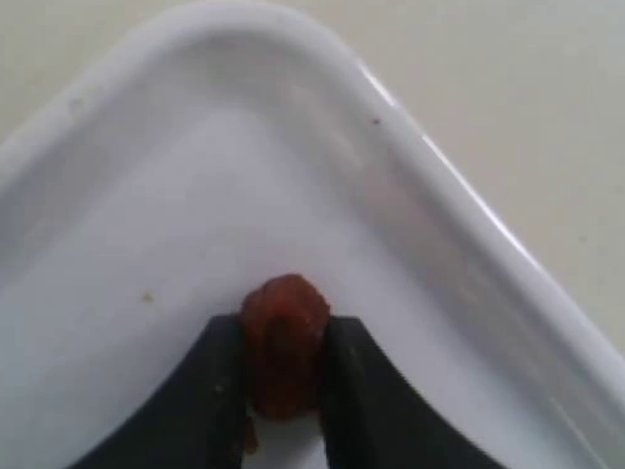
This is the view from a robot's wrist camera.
Between the point at (x=610, y=128) and the point at (x=151, y=423), what's closest to the camera?
(A) the point at (x=151, y=423) (B) the point at (x=610, y=128)
A
Figure out the depth difference between the point at (x=609, y=148) and the closer point at (x=339, y=444)
A rough figure will do.
24 mm
Can you tell me whether the point at (x=541, y=45) or the point at (x=201, y=388) is closer to the camera?
(A) the point at (x=201, y=388) (B) the point at (x=541, y=45)
A
Find the distance between the point at (x=541, y=45) and the point at (x=610, y=128).
(A) 10 mm (B) 5 mm (C) 22 mm (D) 47 mm
C
Give me the range from the camera to the point at (x=530, y=419).
(A) 64 mm (B) 31 mm (C) 133 mm
C
Quick check: how far is the point at (x=151, y=423) from the point at (x=201, y=388)? A rough figure will do.
11 mm
